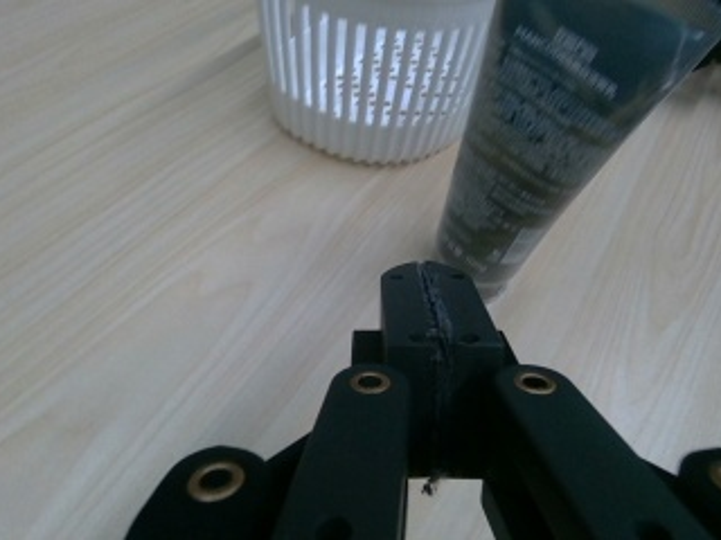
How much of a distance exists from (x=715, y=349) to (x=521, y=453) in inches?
8.65

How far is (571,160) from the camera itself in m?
0.148

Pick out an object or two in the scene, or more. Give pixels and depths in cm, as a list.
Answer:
- upright dark soft plastic tube (555, 124): 14.1 cm

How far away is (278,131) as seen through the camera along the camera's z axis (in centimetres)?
27.7

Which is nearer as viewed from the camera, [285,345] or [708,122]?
[285,345]

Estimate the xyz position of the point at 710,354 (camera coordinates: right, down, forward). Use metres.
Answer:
(0.165, 0.040, 0.223)

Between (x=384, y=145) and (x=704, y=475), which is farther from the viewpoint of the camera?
(x=384, y=145)

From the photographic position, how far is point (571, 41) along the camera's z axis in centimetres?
12.5

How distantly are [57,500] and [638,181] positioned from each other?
32.0cm

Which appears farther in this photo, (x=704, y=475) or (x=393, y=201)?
(x=393, y=201)

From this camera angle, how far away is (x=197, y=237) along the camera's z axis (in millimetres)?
232

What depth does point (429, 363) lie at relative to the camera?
8.0 centimetres

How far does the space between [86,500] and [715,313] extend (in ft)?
0.933

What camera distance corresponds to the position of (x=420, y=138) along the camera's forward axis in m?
0.253

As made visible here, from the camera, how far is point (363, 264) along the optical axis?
233 millimetres

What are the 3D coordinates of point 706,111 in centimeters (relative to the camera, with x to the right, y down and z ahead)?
(24.1, -11.1, 32.9)

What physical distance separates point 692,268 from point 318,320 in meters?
0.198

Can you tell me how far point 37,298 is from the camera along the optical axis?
208 mm
